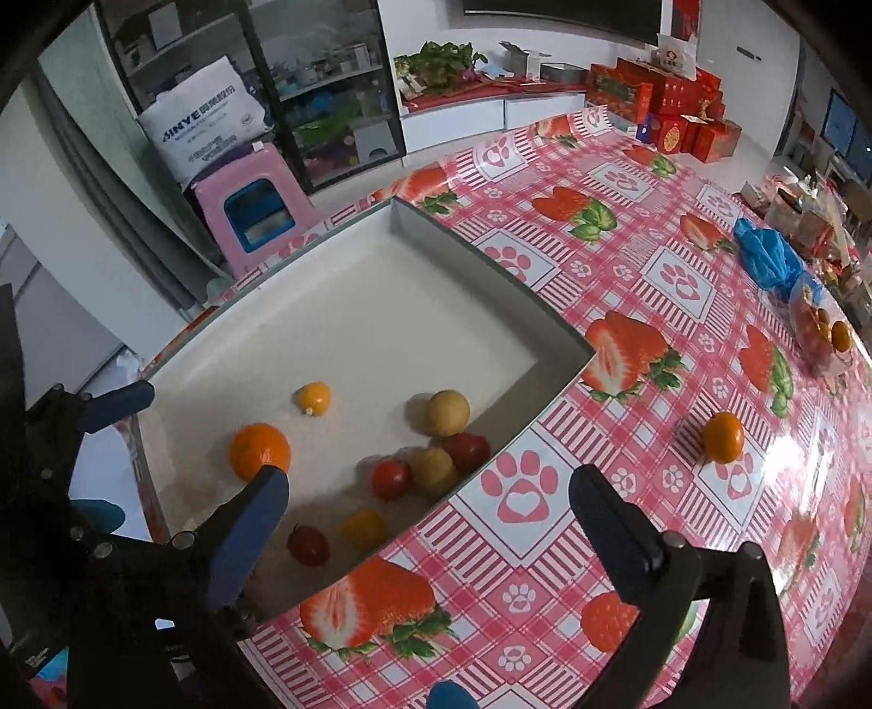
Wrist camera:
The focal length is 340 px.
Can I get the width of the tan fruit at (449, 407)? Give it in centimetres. approximately 2.4cm
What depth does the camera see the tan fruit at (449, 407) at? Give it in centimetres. approximately 18.5cm
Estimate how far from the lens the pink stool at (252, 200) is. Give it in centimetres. approximately 83.5cm
